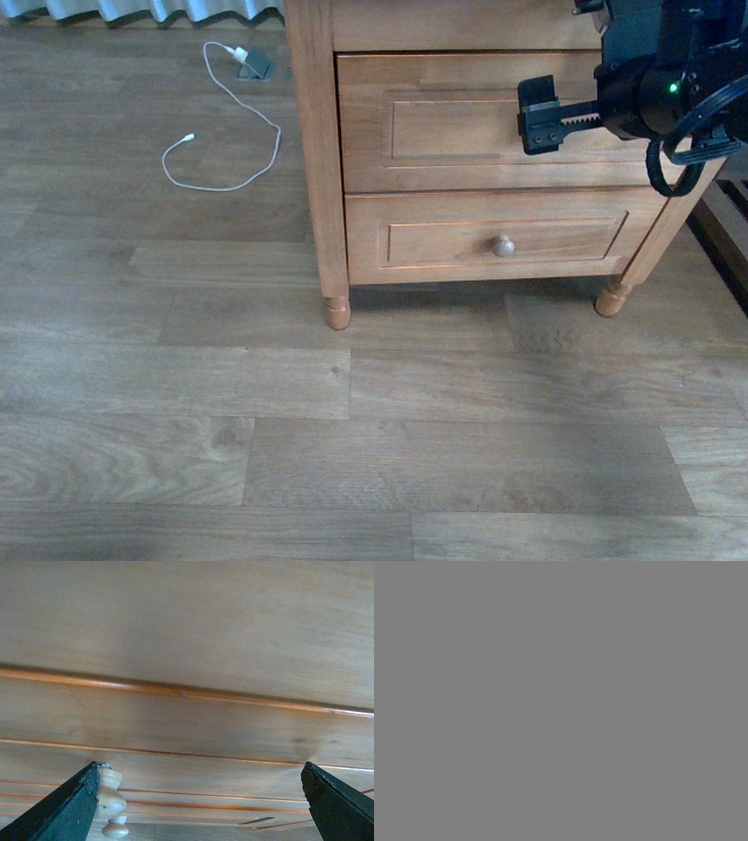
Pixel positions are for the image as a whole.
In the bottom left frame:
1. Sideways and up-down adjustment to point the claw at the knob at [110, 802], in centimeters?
Left by 3.6 cm, down by 1.5 cm.
